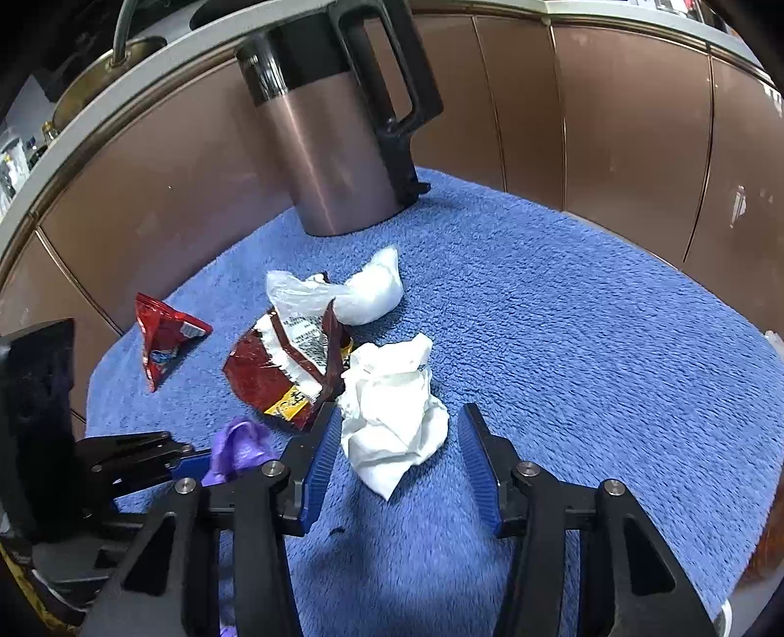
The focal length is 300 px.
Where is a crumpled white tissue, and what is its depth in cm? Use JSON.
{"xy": [392, 416], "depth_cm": 12.7}
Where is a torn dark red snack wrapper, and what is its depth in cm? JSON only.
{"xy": [265, 377], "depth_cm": 16.5}
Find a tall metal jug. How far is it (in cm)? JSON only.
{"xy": [333, 147], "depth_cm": 23.4}
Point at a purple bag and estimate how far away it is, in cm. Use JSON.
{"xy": [240, 446], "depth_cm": 12.7}
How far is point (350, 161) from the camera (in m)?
0.247
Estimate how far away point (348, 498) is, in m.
0.130
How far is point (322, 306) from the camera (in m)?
0.157
